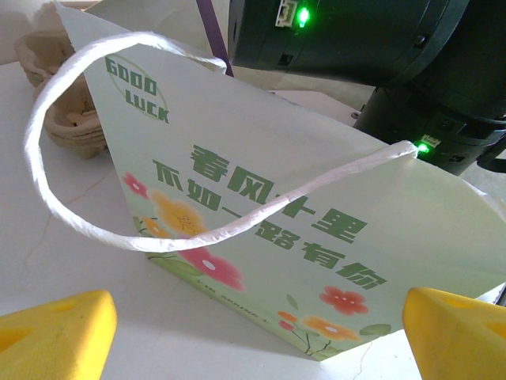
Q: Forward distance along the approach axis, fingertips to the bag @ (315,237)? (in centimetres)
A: 5.3
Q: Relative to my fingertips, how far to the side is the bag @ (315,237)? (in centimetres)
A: right by 2.7
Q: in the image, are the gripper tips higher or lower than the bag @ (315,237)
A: lower
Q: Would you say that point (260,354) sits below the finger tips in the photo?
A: yes
